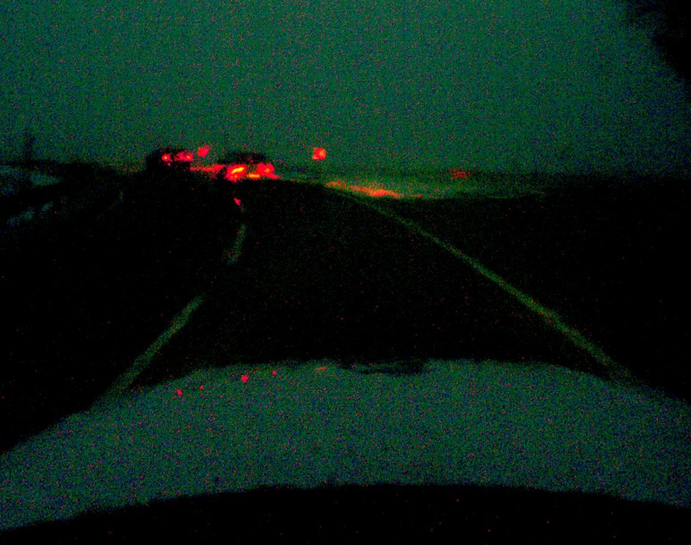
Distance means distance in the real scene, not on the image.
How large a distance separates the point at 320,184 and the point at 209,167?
760 inches

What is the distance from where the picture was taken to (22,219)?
39.0 feet

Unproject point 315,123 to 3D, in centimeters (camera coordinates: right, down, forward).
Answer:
(-137, -640, 2446)

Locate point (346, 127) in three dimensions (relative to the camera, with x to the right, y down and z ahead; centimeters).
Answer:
(-1, -625, 2448)

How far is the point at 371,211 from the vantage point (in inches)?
550

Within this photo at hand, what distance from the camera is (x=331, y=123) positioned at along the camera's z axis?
80.4 ft

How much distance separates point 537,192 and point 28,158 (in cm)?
1726

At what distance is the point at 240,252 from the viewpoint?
9156 millimetres

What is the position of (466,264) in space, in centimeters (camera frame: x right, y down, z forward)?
(163, -10, 763)

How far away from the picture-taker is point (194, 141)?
3847 cm

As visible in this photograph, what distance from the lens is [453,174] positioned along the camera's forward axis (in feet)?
71.1

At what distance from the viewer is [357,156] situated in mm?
24730

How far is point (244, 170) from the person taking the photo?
70.3ft

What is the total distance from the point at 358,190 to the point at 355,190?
455mm

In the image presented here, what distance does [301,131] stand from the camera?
24551mm

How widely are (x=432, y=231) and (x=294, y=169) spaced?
1545 cm

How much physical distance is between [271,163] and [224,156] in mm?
14173
